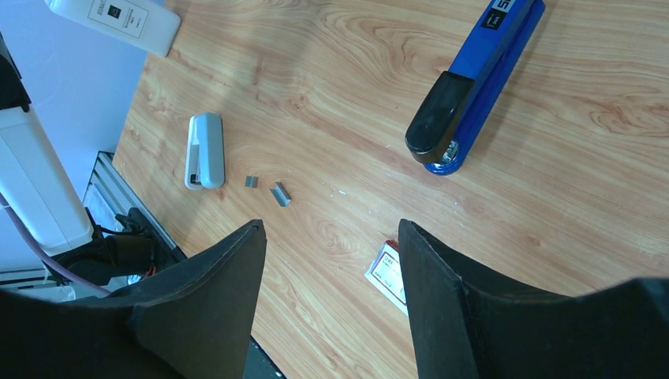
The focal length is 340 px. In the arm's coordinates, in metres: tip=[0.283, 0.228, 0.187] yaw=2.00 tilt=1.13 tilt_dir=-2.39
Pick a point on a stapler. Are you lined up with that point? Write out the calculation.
Stapler: at (444, 126)
Going straight down, the gripper lands at: (439, 234)
Gap right in the image ≈ 0.026 m
Gap up in the image ≈ 0.074 m
Image right, in the arm's axes = (cos(yaw), sin(yaw)) = (cos(2.00), sin(2.00)) = (-0.416, 0.909)
Image up, in the arm's axes = (-sin(yaw), cos(yaw)) = (-0.909, -0.416)
Move = gap right × image right + gap up × image up = 0.026 × (-0.416, 0.909) + 0.074 × (-0.909, -0.416) = (-0.078, -0.007) m
Target = tip + move = (0.283, 0.228) + (-0.078, -0.007) = (0.205, 0.221) m
Length of the move = √((-0.078)² + (-0.007)²) = 0.078 m
Lined up (within 0.02 m)? 0.078 ≥ 0.02, so no
